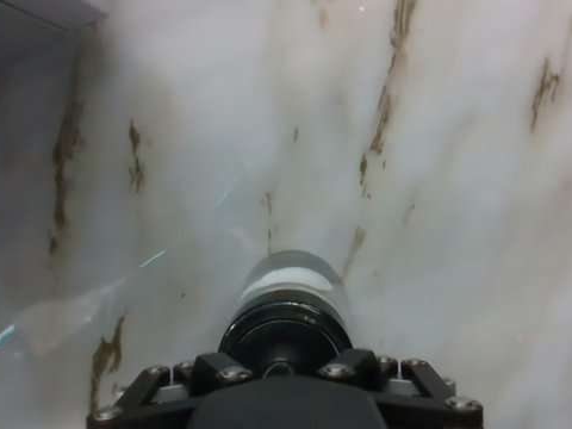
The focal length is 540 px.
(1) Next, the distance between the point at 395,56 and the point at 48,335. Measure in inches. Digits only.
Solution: 11.1
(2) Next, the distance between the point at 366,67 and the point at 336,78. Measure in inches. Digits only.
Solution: 0.7
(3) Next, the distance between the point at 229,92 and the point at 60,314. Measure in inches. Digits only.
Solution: 7.1
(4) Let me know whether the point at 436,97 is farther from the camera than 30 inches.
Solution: Nope
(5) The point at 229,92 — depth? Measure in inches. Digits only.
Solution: 12.9
